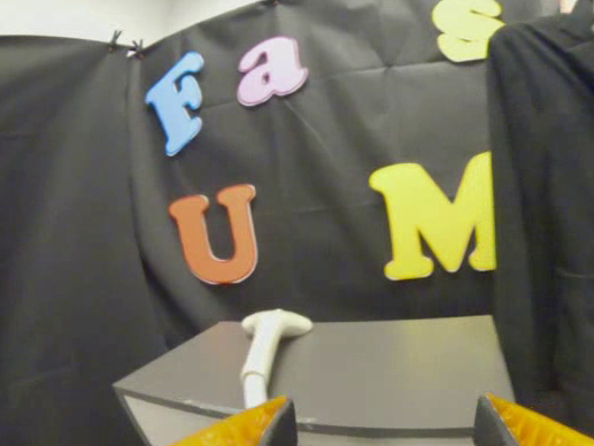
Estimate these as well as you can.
i need the depth for point x=133, y=159
Give it in meters. Tell me briefly. Roughly 1.072 m from the viewpoint.
How far back from the lens is point x=357, y=375 in meters? Tell me briefly. 0.405 m.
Given point x=373, y=93 and point x=167, y=181, return the one closer to the camera. Tell me briefly. Point x=373, y=93 is closest.
which of point x=135, y=376 and point x=529, y=351 does the camera see from farther away
Tell me briefly. Point x=135, y=376 sits farther back.
depth from camera for point x=234, y=30
Give it in meters. Tell me briefly. Roughly 0.973 m from the viewpoint.
distance point x=167, y=181 and point x=234, y=30
Give it in meters. Tell me briefly. Looks like 0.553 m.
